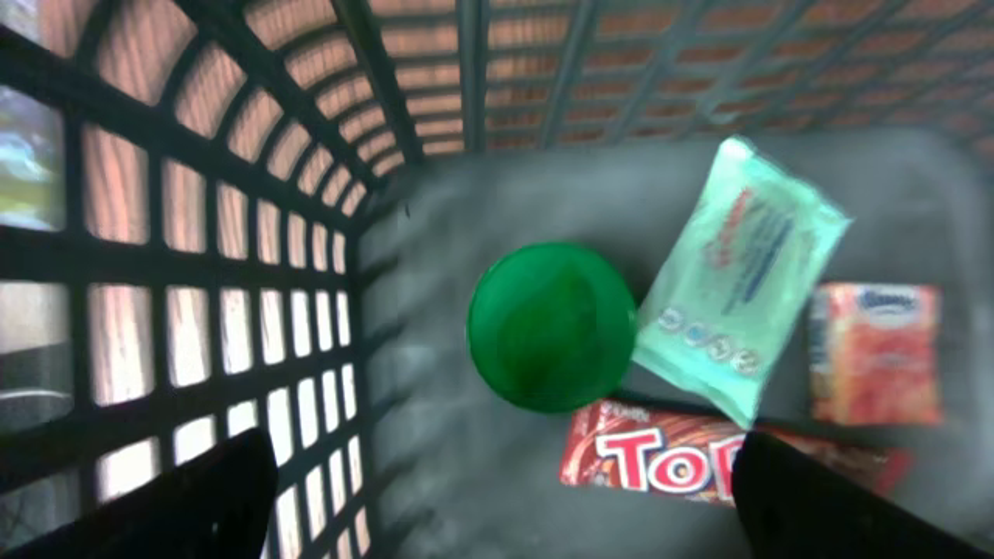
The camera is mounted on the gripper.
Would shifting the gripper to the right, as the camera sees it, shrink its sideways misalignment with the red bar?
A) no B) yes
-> B)
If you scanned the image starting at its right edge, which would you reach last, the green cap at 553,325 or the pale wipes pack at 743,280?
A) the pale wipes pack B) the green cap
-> B)
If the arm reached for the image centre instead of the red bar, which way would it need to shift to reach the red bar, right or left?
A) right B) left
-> A)
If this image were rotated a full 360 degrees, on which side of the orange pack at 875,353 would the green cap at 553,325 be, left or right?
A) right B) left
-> B)
